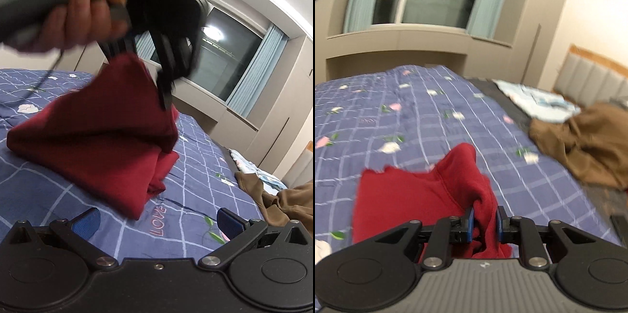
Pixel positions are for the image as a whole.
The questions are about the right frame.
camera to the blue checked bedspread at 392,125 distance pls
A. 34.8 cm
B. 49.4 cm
B

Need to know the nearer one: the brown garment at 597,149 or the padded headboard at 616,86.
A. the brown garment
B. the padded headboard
A

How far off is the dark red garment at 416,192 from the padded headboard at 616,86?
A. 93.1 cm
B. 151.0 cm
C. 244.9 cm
B

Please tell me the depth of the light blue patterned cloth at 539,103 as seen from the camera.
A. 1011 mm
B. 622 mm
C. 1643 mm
A

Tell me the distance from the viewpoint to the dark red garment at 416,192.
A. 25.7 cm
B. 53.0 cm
A

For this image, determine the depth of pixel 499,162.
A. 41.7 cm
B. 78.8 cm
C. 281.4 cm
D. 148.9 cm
A

